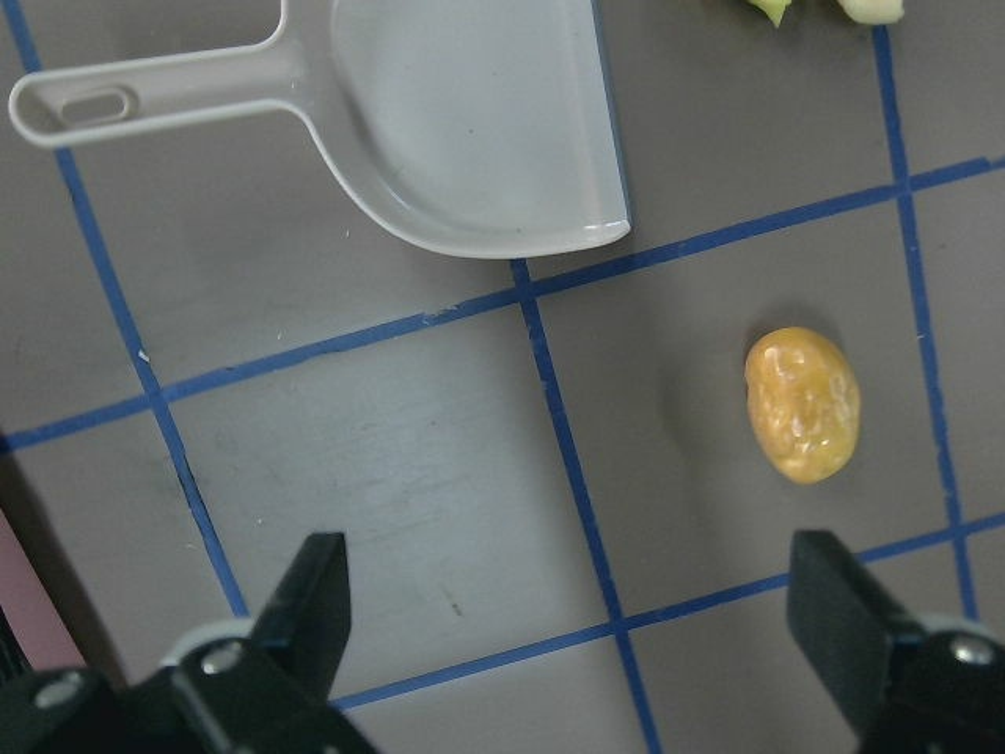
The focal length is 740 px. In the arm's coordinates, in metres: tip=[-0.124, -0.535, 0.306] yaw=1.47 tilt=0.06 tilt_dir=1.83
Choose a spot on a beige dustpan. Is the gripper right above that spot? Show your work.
Beige dustpan: pixel (470, 124)
Going straight down, the gripper lands at: (517, 346)
Error right in the image ≈ -0.026 m
Error up in the image ≈ 0.132 m
Image right, in the arm's axes = (cos(yaw), sin(yaw)) = (cos(1.47), sin(1.47)) = (0.101, 0.995)
Image up, in the arm's axes = (-sin(yaw), cos(yaw)) = (-0.995, 0.101)
Move = error right × image right + error up × image up = -0.026 × (0.101, 0.995) + 0.132 × (-0.995, 0.101) = (-0.134, -0.013) m
Target = tip + move = (-0.124, -0.535) + (-0.134, -0.013) = (-0.258, -0.548) m
Distance to move = √((-0.134)² + (-0.013)²) = 0.135 m
Lined up (within 0.02 m)? 0.135 ≥ 0.02, so no
